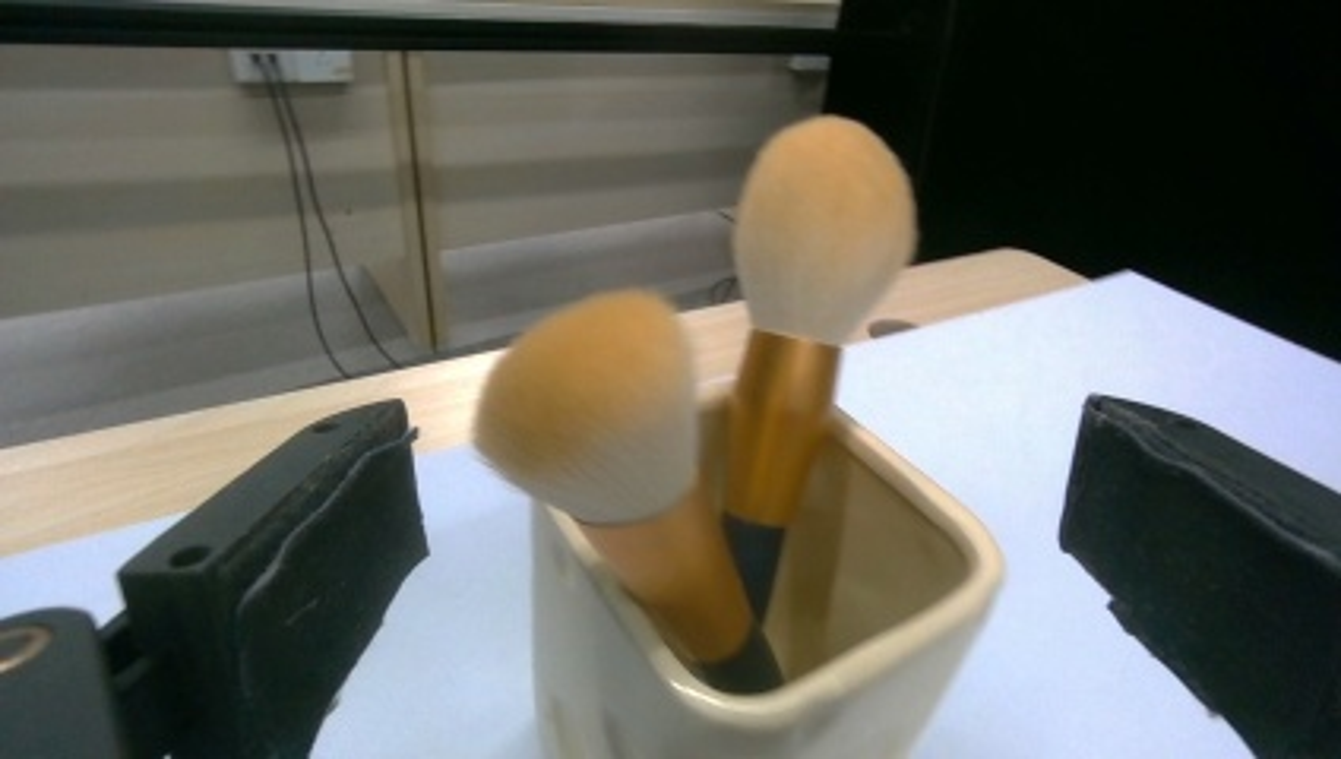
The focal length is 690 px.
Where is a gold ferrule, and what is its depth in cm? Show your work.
Pixel: (779, 406)
Opposite edges: (756, 523), (793, 340)
Apparent span = √((793 - 756)² + (523 - 340)²) = 187 px
True span ≈ 4.4 cm
Distance = focal length · true span / apparent span = 690 · 4.4 / 187 = 16.2 cm
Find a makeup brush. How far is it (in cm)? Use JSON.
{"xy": [589, 409], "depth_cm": 8.5}
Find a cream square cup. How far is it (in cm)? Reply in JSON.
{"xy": [890, 558], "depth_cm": 16.7}
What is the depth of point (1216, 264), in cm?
91.6
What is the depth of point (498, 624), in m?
0.24
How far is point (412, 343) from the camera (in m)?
1.47
